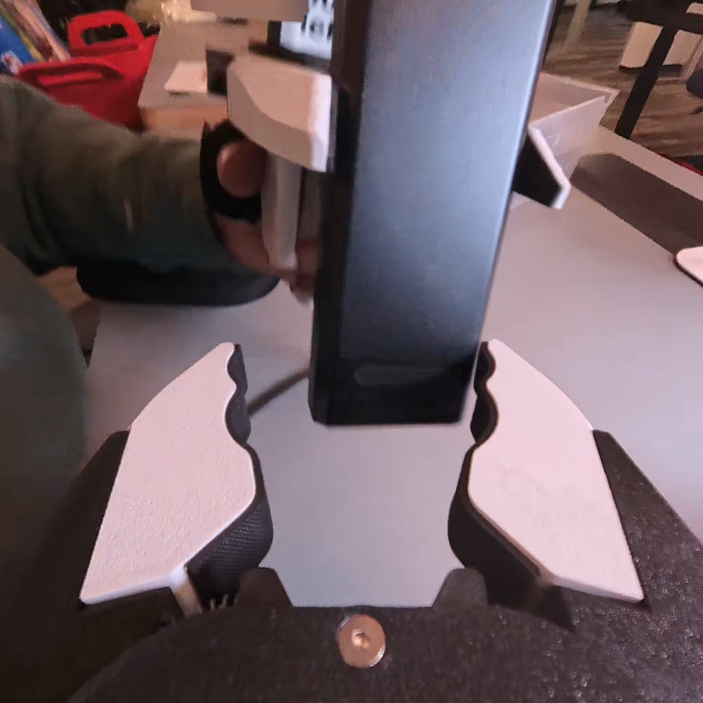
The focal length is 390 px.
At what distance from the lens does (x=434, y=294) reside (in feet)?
0.35

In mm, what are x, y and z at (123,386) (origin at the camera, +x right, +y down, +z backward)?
(-164, 27, -286)

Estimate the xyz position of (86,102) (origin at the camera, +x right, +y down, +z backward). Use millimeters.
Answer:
(-554, -518, -861)

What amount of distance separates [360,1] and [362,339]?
72 mm

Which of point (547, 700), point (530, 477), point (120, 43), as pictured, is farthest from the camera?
point (120, 43)

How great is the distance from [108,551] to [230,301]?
0.30 meters

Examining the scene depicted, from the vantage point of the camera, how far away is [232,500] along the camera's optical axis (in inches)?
2.82

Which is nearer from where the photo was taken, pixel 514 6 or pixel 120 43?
pixel 514 6

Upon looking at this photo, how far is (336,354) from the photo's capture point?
0.353 ft

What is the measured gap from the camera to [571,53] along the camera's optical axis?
4659mm

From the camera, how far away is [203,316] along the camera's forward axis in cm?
33.9

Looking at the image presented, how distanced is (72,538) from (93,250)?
0.35 meters

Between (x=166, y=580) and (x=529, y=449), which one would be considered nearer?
(x=166, y=580)

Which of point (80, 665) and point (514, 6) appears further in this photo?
point (514, 6)

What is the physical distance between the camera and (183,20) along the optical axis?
4.002 feet

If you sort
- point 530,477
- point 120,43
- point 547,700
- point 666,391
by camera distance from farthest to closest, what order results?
1. point 120,43
2. point 666,391
3. point 530,477
4. point 547,700

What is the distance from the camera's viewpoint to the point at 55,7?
269.1 centimetres

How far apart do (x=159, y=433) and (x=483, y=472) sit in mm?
70

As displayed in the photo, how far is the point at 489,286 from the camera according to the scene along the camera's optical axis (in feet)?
0.36

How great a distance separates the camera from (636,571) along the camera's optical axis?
0.191 feet

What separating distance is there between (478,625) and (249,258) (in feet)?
0.74

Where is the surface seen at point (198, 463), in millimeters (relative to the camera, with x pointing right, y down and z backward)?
(-31, 23, -80)

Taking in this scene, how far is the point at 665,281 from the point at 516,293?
152 mm
